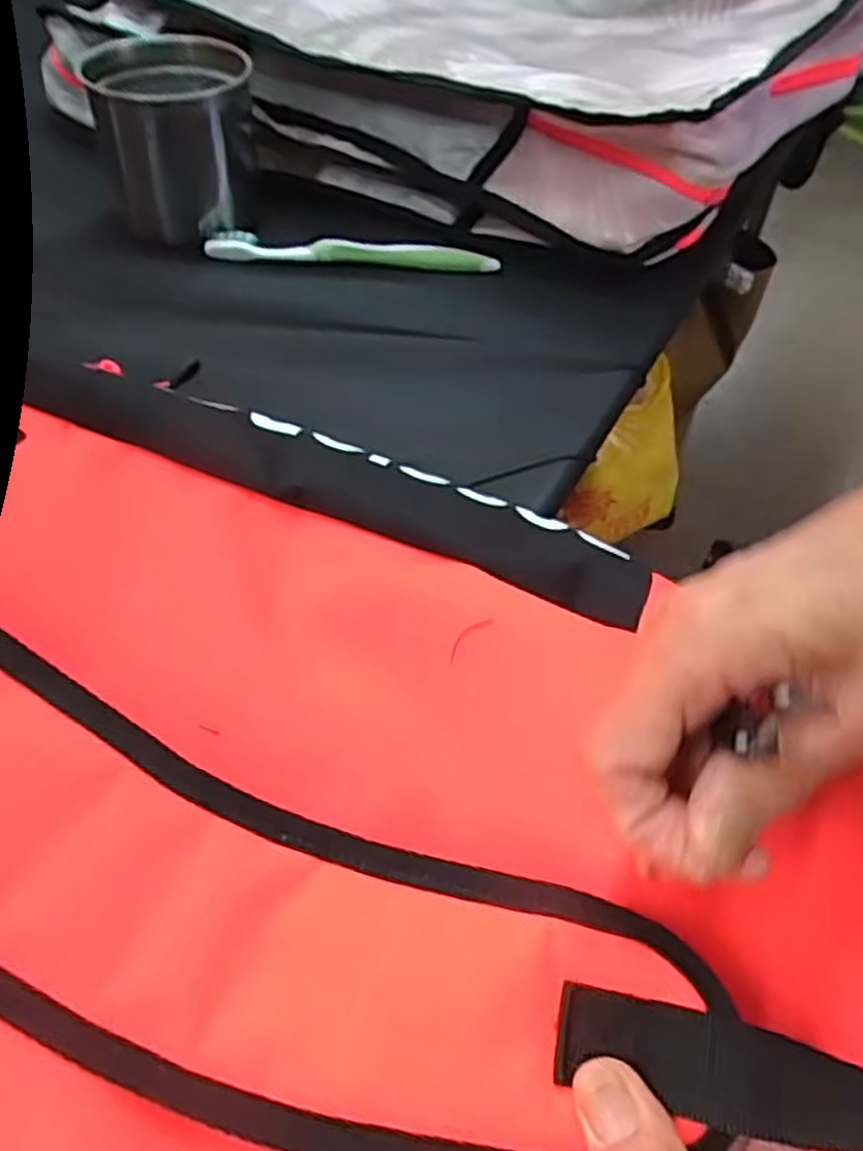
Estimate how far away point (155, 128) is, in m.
0.475
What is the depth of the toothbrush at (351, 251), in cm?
52.2
